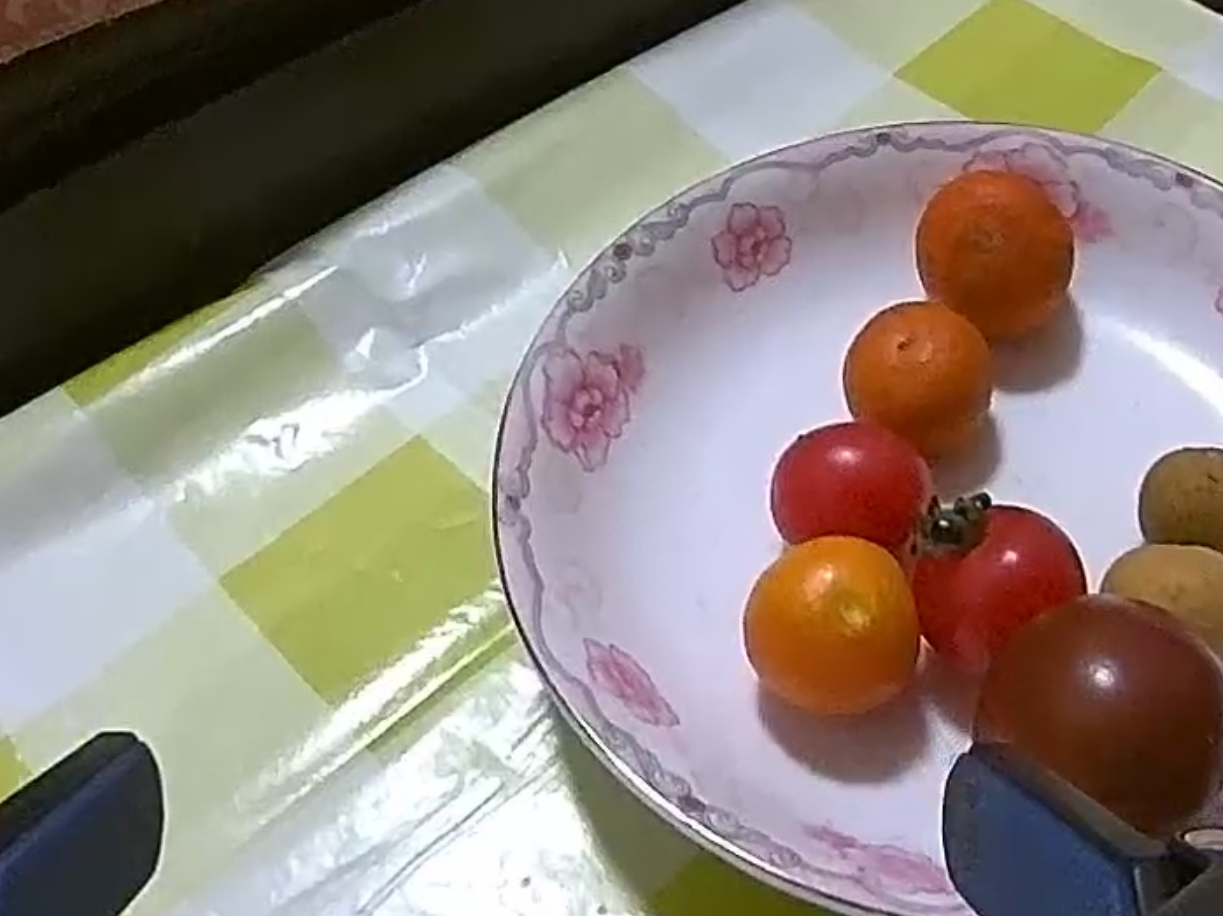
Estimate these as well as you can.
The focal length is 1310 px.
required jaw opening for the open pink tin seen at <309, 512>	Open pink tin not found
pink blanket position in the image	No pink blanket visible
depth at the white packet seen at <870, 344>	Not in frame
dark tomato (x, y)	<1111, 708>
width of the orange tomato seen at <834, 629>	0.03 meters
